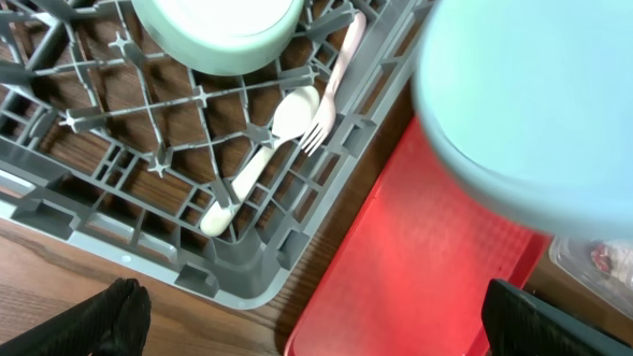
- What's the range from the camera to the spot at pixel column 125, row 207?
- 29.5 centimeters.
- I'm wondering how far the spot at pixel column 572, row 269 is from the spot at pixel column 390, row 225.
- 34.3 centimeters.
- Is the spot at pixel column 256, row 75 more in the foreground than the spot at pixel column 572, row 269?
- Yes.
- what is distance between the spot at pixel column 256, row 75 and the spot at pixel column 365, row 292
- 26.8 centimeters.
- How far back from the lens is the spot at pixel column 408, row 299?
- 43.3 centimeters.
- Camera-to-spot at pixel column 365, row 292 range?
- 40.7 centimeters.
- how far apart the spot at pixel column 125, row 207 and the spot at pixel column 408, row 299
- 33.4 centimeters.
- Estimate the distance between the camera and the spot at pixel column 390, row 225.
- 40.1 centimeters.
